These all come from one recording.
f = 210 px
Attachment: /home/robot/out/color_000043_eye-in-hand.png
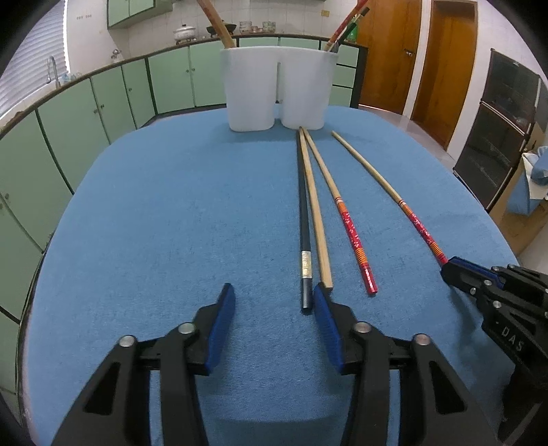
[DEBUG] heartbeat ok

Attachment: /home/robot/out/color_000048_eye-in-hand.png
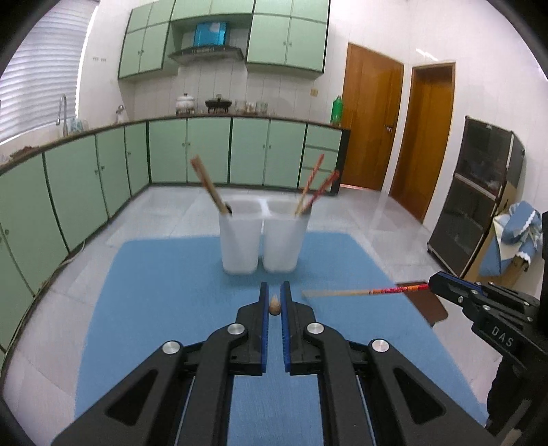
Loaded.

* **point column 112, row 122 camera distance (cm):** 157
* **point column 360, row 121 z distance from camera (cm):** 222
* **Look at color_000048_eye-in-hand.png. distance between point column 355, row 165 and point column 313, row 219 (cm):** 137
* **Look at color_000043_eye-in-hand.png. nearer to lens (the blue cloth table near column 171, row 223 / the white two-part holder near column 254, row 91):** blue cloth table
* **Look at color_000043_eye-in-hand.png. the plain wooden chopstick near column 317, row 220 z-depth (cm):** 16
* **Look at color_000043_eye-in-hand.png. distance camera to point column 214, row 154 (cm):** 23
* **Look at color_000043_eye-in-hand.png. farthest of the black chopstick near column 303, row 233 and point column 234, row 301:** black chopstick near column 303, row 233
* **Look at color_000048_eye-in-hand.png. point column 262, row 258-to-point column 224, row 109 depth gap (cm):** 151
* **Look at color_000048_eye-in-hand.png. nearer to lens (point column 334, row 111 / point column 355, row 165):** point column 334, row 111
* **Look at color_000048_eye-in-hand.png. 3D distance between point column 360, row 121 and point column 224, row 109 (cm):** 165
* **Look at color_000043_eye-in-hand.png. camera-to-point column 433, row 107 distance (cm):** 163
